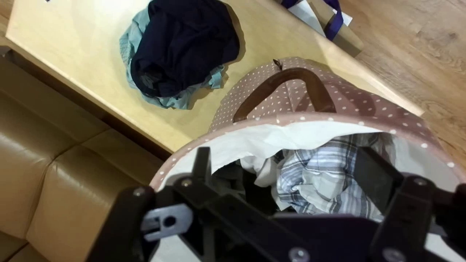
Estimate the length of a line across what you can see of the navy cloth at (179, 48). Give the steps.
Physical size ≈ 22.5 cm
Edge pixels: (138, 48), (239, 48)
Apparent size = 239 - 138 = 101 px
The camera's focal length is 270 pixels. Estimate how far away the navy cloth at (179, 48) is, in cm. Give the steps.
Depth = focal length · physical size / apparent size = 270 · 22.5 / 101 = 60.1 cm
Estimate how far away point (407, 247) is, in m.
0.072
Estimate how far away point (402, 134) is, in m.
0.227
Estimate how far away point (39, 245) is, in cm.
104.4
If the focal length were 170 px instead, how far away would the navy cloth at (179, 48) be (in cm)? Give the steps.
Depth = focal length · physical size / apparent size = 170 · 22.5 / 101 = 37.9 cm
